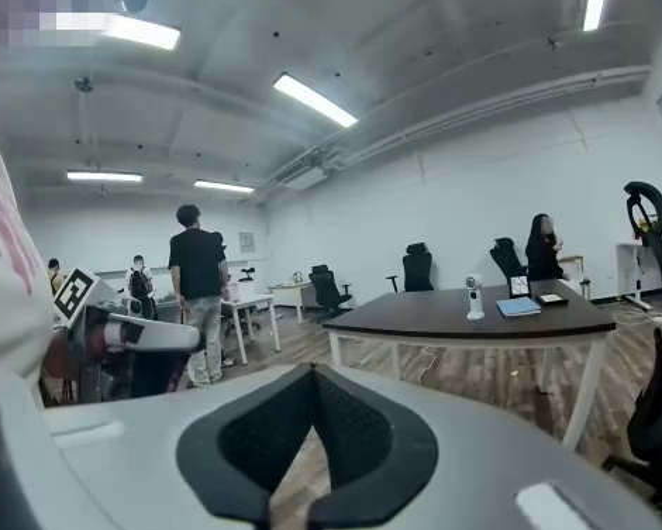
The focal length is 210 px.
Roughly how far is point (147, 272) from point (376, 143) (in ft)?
14.204

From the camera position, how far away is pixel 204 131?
9.155ft

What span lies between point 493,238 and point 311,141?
3.432m

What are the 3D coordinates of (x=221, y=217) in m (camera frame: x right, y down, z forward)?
(-2.743, -1.191, 4.895)

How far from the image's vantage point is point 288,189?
5279 mm

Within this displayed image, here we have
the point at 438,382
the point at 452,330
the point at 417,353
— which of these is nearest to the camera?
the point at 452,330

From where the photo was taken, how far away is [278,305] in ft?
18.697

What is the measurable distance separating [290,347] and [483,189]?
3515 mm

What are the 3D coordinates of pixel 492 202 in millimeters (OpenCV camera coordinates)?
(2294, -868, 2580)

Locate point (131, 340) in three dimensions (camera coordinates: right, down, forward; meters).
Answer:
(-0.191, 0.075, 0.151)

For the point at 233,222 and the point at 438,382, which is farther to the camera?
the point at 233,222

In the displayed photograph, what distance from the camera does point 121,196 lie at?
317.3cm

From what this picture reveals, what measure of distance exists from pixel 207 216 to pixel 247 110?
2886 millimetres

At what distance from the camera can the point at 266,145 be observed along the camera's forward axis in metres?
3.644

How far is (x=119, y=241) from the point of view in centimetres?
315.7

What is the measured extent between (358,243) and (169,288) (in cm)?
410.6

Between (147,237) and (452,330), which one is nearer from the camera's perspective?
(452,330)

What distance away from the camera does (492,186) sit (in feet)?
8.378

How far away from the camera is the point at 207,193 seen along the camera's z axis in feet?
14.730

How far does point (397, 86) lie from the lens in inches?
107.27

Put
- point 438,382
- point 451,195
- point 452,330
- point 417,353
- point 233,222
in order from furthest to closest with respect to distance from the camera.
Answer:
1. point 233,222
2. point 451,195
3. point 417,353
4. point 438,382
5. point 452,330

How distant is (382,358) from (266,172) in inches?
177.86

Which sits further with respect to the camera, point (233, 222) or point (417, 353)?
point (233, 222)
